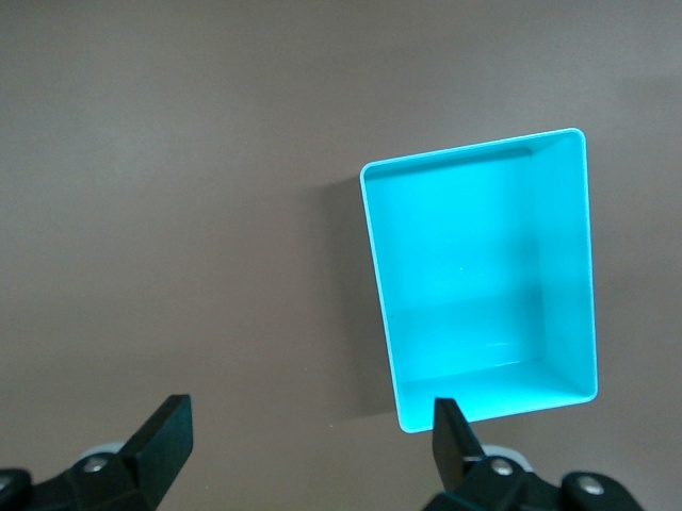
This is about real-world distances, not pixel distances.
distance the point at x=553, y=437 and the point at x=95, y=400
Tell me briefly.
Answer: Best guess: 66.6 cm.
What is the distance between the camera and the point at x=323, y=308? Tell me briefly.
Answer: Looks like 56.0 cm.
Of the point at x=178, y=300 and the point at x=569, y=489, which lies nearer to the camera? Tell me briefly.
Answer: the point at x=569, y=489
How far is the point at x=553, y=437 from where the picture was taken? Tell me briefly.
Answer: 60.6 cm, roughly.
Camera distance of the point at x=4, y=293? Tell me briefly.
Answer: Maybe 54.4 cm.
What's the distance to the point at x=95, y=400 from the camera position? Tell me briefly.
Answer: About 57.7 cm from the camera.
Tell me the distance from the viewpoint to the point at x=247, y=307. Tell me briefly.
Answer: It's roughly 55.7 cm from the lens.
From the point at x=178, y=300, how far is the point at x=323, y=308? Tell me briefly.
Answer: About 19.5 cm, straight-line.
